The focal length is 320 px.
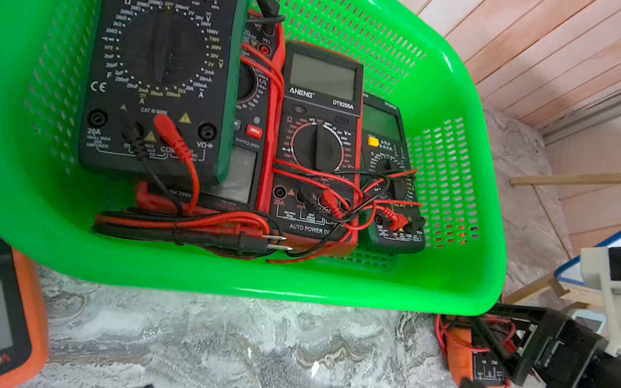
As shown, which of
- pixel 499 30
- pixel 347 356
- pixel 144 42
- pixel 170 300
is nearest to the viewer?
pixel 144 42

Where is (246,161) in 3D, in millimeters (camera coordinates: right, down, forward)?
(-44, -20, 217)

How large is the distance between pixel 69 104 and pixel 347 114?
0.682 feet

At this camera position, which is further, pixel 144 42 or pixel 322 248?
pixel 322 248

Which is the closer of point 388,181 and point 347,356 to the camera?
point 347,356

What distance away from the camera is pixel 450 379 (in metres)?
0.342

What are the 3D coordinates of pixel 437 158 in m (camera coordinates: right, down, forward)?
(0.142, -0.036, 0.360)

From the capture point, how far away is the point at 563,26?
0.471m

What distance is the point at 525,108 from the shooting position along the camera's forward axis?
0.643 metres

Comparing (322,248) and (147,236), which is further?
(322,248)

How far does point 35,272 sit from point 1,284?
1.5 centimetres

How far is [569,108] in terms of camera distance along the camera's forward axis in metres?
0.656

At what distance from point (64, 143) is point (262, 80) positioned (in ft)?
0.428

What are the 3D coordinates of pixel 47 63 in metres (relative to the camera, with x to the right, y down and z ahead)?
(-0.123, -0.057, 0.152)

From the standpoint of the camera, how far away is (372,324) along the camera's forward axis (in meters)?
0.307

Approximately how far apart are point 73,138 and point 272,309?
0.175 metres

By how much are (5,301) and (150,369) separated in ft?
0.295

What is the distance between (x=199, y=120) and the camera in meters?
0.174

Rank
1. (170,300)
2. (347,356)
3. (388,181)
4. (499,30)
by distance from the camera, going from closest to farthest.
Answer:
1. (170,300)
2. (347,356)
3. (388,181)
4. (499,30)

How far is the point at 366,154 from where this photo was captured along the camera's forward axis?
32.2cm

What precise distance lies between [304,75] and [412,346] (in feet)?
0.904

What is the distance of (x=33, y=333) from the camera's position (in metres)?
0.150

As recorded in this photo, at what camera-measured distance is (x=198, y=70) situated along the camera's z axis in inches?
7.14
